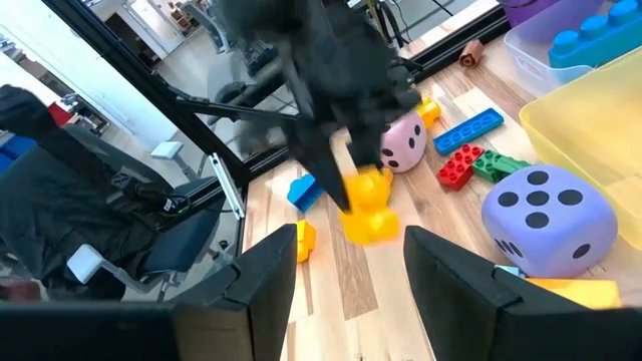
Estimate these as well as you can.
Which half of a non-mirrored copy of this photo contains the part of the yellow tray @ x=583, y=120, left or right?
right
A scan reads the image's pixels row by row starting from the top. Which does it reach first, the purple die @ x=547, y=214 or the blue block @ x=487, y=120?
the blue block
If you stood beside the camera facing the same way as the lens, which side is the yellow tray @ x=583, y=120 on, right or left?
right
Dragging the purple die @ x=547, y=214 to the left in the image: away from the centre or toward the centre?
toward the centre
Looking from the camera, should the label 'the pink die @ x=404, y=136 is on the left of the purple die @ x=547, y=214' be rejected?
no
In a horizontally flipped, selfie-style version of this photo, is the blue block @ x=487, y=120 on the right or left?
left
